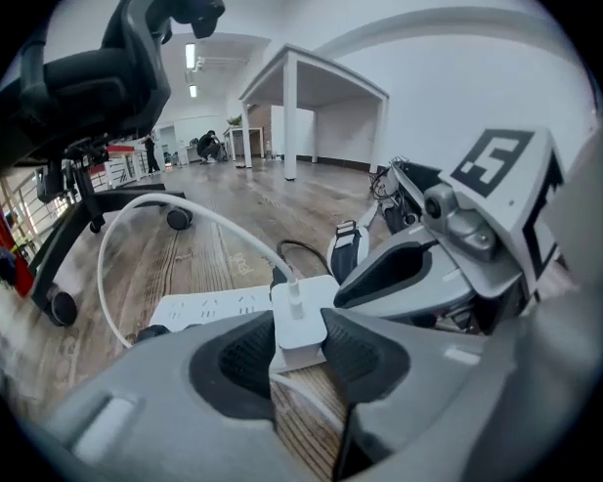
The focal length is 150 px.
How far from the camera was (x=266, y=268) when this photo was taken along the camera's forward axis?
0.232 metres

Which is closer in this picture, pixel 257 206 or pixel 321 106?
pixel 257 206

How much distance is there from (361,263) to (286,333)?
9.6 cm

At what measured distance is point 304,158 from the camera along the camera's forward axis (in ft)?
6.688

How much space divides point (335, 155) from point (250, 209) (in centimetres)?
158.1

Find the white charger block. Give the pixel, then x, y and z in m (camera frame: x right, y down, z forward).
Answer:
(301, 321), at (0.000, 0.060, 0.101)

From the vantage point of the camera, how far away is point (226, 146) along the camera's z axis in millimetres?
3541

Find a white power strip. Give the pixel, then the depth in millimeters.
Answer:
[206, 309], 134 millimeters

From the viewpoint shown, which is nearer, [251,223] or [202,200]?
[251,223]

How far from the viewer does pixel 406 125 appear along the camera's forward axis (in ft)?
2.881

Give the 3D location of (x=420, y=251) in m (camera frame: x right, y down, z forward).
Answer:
(0.103, 0.009, 0.108)

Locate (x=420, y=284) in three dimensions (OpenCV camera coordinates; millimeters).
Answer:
(78, 28, 79)

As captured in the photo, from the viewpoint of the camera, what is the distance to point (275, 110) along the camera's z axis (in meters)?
2.036

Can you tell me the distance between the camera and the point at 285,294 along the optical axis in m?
0.114

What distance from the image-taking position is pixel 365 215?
0.405 metres

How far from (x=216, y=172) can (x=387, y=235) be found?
160.8 centimetres

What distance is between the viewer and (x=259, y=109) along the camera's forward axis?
2705 mm

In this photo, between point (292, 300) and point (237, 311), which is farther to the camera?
point (237, 311)

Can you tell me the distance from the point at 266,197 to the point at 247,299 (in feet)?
1.504
